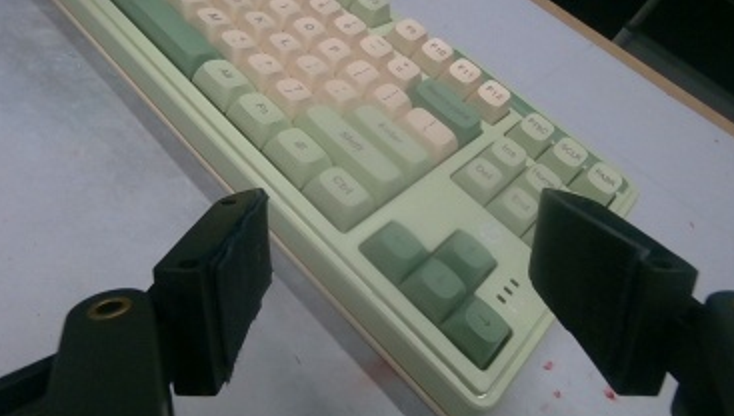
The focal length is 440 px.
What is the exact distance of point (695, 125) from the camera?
360mm

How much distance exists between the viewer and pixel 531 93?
1.011ft

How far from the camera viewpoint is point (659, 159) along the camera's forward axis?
1.005ft

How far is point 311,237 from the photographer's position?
0.501 ft

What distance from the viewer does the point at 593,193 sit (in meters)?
0.196

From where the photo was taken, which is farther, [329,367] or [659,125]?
[659,125]

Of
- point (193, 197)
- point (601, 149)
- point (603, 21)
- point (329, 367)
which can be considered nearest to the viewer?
point (329, 367)

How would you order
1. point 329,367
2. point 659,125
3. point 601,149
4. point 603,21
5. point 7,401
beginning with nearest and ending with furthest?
point 7,401
point 329,367
point 601,149
point 659,125
point 603,21

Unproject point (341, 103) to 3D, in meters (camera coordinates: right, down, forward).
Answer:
(-0.011, -0.045, 0.187)

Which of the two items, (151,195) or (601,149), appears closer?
(151,195)

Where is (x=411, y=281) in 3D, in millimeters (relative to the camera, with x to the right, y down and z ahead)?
(15, 25, 147)

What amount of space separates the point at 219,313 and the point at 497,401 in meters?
0.101

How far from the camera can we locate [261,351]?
14.3 cm

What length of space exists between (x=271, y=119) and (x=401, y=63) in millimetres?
78

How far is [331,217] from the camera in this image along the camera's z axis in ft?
0.516

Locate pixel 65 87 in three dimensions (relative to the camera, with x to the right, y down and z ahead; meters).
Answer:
(-0.130, -0.052, 0.185)

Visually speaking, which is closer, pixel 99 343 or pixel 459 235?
pixel 99 343

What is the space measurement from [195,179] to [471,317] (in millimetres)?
119

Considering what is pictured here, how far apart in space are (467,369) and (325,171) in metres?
0.083

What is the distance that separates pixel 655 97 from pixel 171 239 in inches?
15.67

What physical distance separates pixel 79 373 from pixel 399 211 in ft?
0.406

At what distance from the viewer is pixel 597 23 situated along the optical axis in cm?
150.3

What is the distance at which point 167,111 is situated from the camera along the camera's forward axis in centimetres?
18.1
